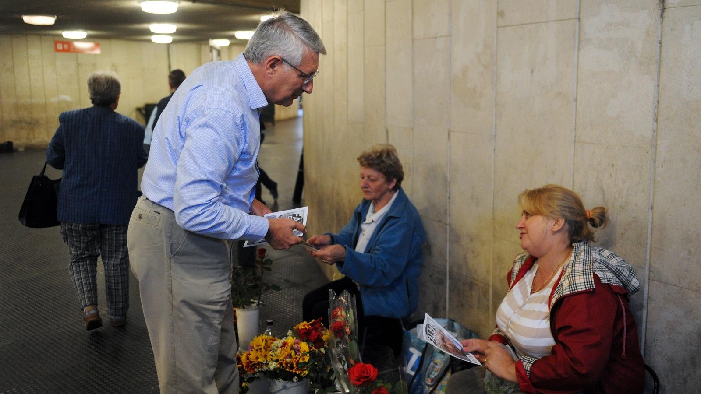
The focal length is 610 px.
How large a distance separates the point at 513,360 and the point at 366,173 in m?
1.39

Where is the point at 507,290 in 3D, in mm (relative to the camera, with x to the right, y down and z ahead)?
(716, 426, 2787)

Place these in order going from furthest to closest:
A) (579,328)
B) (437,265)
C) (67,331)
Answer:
(67,331) → (437,265) → (579,328)

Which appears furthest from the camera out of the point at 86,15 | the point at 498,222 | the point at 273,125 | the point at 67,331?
the point at 273,125

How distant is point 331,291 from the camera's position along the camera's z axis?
252cm

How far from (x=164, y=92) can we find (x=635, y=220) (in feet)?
60.9

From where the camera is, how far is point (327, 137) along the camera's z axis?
5074 millimetres

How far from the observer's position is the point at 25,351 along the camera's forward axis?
12.5ft

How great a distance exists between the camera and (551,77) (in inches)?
94.9

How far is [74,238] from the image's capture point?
4090 mm

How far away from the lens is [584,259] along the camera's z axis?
79.4 inches

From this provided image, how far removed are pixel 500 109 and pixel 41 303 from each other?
3796mm

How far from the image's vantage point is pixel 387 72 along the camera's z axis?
3715 mm

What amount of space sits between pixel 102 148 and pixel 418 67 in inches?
84.0

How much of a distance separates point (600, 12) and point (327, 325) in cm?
209

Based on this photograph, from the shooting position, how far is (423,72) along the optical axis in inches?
130

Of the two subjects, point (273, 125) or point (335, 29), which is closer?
point (335, 29)

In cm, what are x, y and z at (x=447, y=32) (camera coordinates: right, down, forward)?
(49, -83, 306)

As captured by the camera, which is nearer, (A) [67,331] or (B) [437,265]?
(B) [437,265]

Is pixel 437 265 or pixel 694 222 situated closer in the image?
pixel 694 222

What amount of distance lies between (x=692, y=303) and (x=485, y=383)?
0.75m

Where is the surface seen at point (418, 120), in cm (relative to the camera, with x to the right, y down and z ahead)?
(38, -43, 338)

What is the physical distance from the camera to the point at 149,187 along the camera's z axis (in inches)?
82.2
